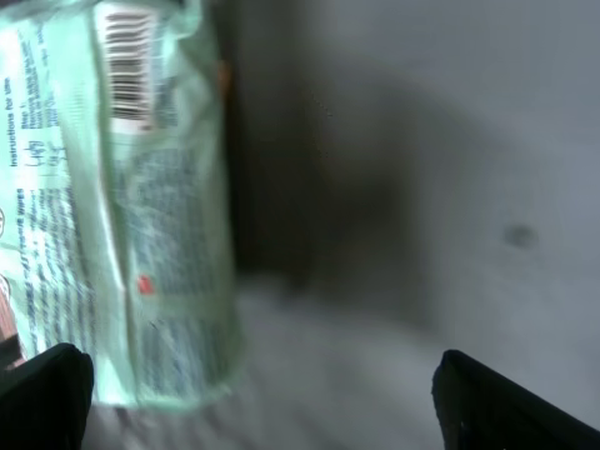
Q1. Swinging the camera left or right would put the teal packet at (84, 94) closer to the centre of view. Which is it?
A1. left

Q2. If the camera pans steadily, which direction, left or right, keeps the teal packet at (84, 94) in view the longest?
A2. left

